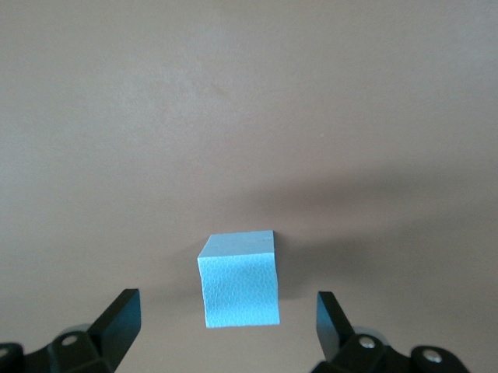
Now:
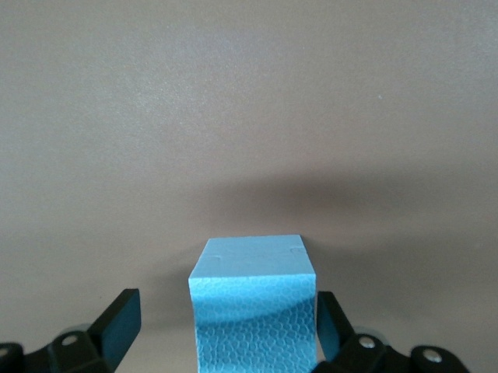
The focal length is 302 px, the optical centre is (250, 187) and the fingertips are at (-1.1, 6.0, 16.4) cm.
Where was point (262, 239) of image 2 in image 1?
[247, 234]
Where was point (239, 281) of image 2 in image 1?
[228, 259]
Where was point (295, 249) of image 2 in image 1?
[266, 239]
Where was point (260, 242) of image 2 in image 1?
[245, 236]
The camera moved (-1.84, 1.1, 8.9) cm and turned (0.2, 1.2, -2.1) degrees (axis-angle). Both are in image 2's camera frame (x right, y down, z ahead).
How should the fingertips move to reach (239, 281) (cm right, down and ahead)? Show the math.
Same point in image 1: (228, 259)
Lens distortion: small
Without the rotation = (228, 259) rotated by (-0.2, -1.2, 2.1) degrees = (219, 259)
Disparity in y = 259 - 281 = -22 px
Pixels from centre = 259 - 187 = 72 px
Depth = (focal length · move down - pixels from centre · move ahead) / disparity = (302 · 1.1 - 72 · 8.9) / (-22) = (332.2 - 640.8) / (-22) = -308.6 / (-22) = 14.0 cm
Right of the camera = (x - centre x) · depth / focal length = (239 - 250) · 14.0 / 302 = -0.5 cm
Down from the camera = (y - centre y) · depth / focal length = (281 - 187) · 14.0 / 302 = 4.4 cm
Offset = (right, down, depth) - fingertips = (-0.5, 4.4, 14.0) - (-1.1, 6.0, 16.4) = (0.6, -1.6, -2.4) cm
Between the fingers? no
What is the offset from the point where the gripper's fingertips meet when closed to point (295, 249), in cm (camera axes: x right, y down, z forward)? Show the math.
Same point in image 1: (266, 239)
Lens distortion: small
Without the rotation = (266, 239) rotated by (-0.2, -1.2, 2.1) degrees = (258, 240)
Disparity in x = 258 - 295 = -37 px
Pixels from centre = 258 - 250 = 8 px
Depth = (focal length · move right - pixels from centre · move ahead) / disparity = (302 · (-1.84) - 8 · 8.9) / (-37) = (-555.68 - 71.2) / (-37) = -626.88 / (-37) = 16.9 cm
Right of the camera = (x - centre x) · depth / focal length = (295 - 250) · 16.9 / 302 = 2.5 cm
Down from the camera = (y - centre y) · depth / focal length = (249 - 187) · 16.9 / 302 = 3.5 cm
Offset = (right, down, depth) - fingertips = (2.5, 3.5, 16.9) - (-1.1, 6.0, 16.4) = (3.6, -2.5, 0.5) cm
Between the fingers? no
